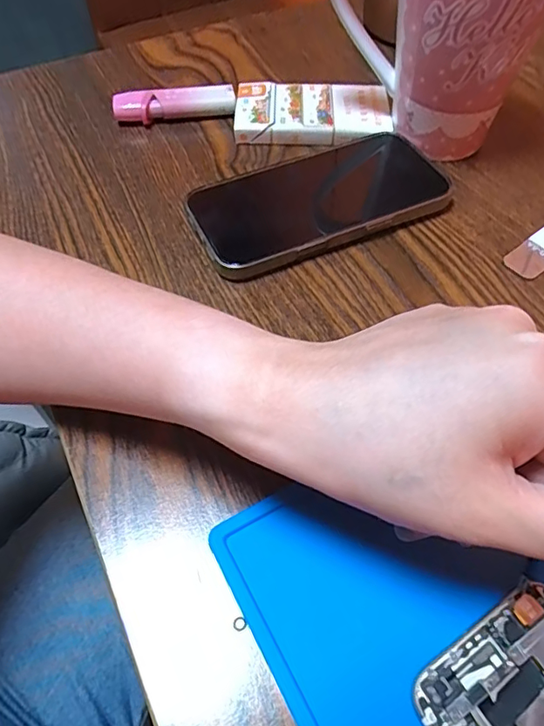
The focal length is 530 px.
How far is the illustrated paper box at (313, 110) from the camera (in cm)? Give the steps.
Edge pixels: (234, 112), (391, 117)
Physical span across the line of sight ≈ 10.8 cm
Span in the image = √((391 − 234)² + (117 − 112)²) = 157 px
Distance = focal length × physical span ÷ span in the image = 530 × 10.8 ÷ 157 = 36.5 cm
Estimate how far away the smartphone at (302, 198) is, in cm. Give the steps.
Edge pixels: (202, 243), (433, 165)
Physical span across the line of sight ≈ 14.7 cm
Span in the image = √((433 − 202)² + (243 − 165)²) = 244 px
Distance = focal length × physical span ÷ span in the image = 530 × 14.7 ÷ 244 = 31.9 cm
